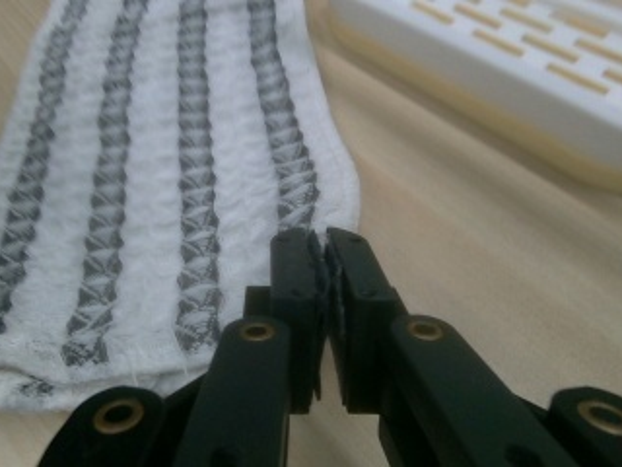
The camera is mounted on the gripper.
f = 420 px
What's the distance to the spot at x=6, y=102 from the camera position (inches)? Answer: Roughly 7.5 inches.
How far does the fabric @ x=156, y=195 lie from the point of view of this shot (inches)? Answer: Roughly 6.1 inches.
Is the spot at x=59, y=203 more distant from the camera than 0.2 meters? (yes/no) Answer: No.
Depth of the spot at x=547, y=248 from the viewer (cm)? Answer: Roughly 13.8 centimeters.
